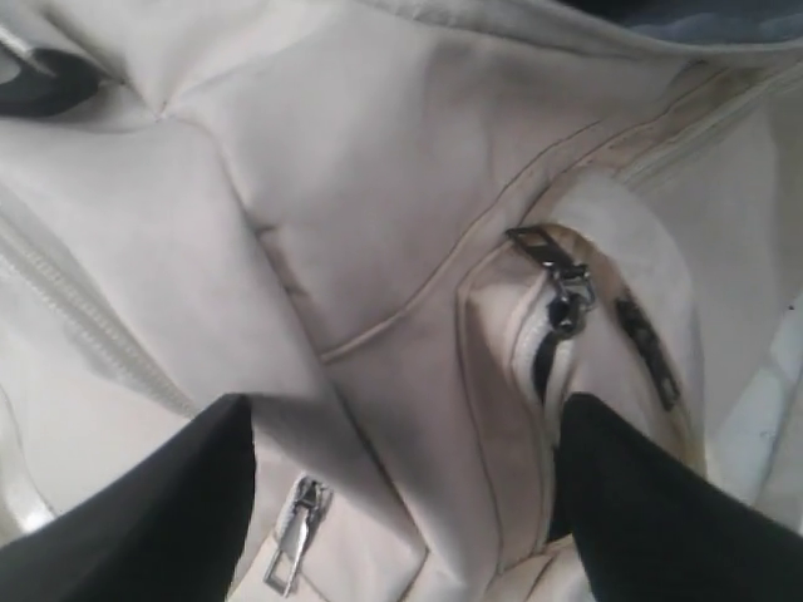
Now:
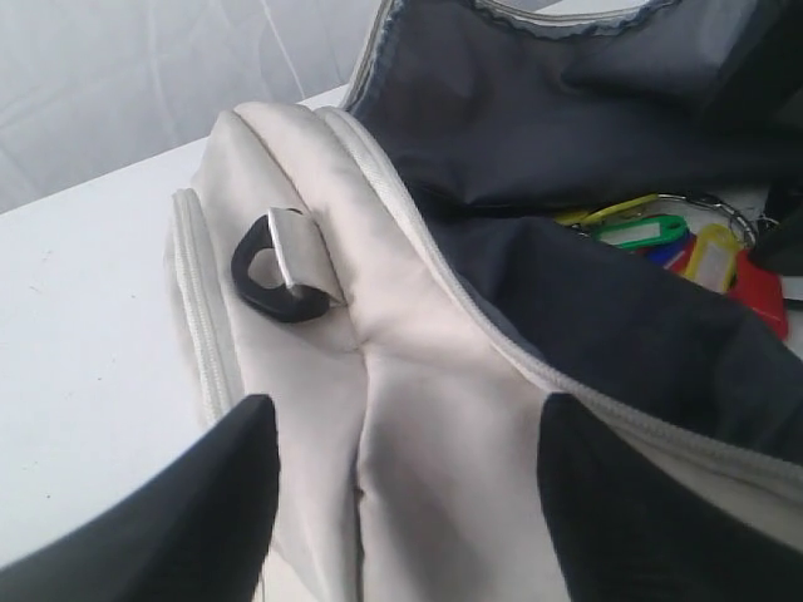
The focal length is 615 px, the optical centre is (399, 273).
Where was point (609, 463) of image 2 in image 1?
on the gripper
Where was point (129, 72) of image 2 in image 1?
out of view
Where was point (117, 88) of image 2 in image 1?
out of view
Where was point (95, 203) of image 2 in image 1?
out of view
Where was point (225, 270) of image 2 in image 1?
out of view
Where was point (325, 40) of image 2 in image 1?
out of view
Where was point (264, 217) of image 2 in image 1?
out of view
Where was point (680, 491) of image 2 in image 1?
on the gripper
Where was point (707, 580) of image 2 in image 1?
on the gripper
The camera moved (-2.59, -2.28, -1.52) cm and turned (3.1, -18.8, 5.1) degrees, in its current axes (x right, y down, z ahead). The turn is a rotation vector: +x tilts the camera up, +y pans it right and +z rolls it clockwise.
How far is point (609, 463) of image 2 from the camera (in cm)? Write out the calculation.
Match in image 1: it moves with the camera, so can't triangulate
Depth by eye ≈ 8.9 cm
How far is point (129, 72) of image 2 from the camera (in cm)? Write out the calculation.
Match in image 1: out of view, so can't triangulate
Depth by eye ≈ 64.2 cm
